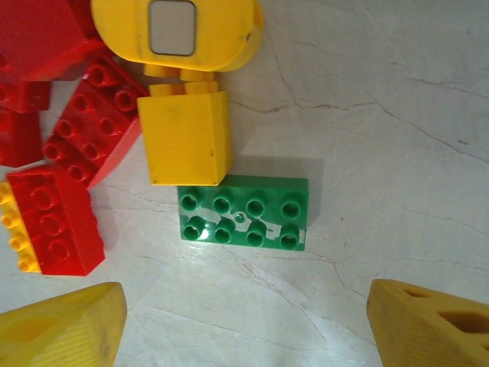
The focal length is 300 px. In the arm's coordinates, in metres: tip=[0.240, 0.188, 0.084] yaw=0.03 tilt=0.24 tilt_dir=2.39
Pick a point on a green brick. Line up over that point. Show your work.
Green brick: at (243, 213)
Where the gripper would land: (263, 227)
Offset right in the image ≈ -0.010 m
Offset up in the image ≈ 0.005 m
Image right, in the arm's axes = (cos(yaw), sin(yaw)) = (cos(0.03), sin(0.03)) = (1.000, 0.030)
Image up, in the arm's axes = (-sin(yaw), cos(yaw)) = (-0.030, 1.000)
Move = offset right × image right + offset up × image up = -0.010 × (1.000, 0.030) + 0.005 × (-0.030, 1.000) = (-0.010, 0.005) m
Goal = tip + move = (0.240, 0.188) + (-0.010, 0.005) = (0.230, 0.193) m
Length of the move = √((-0.010)² + 0.005²) = 0.011 m
Already lined up (within 0.02 m)? 0.011 < 0.02, so yes
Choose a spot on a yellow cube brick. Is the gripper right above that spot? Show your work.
Yellow cube brick: at (185, 138)
Where the gripper would land: (263, 227)
Offset right in the image ≈ -0.032 m
Offset up in the image ≈ 0.043 m
Image right, in the arm's axes = (cos(yaw), sin(yaw)) = (cos(0.03), sin(0.03)) = (1.000, 0.030)
Image up, in the arm's axes = (-sin(yaw), cos(yaw)) = (-0.030, 1.000)
Move = offset right × image right + offset up × image up = -0.032 × (1.000, 0.030) + 0.043 × (-0.030, 1.000) = (-0.033, 0.042) m
Goal = tip + move = (0.240, 0.188) + (-0.033, 0.042) = (0.207, 0.230) m
Length of the move = √((-0.033)² + 0.042²) = 0.053 m
Lined up (within 0.02 m)? 0.053 ≥ 0.02, so no
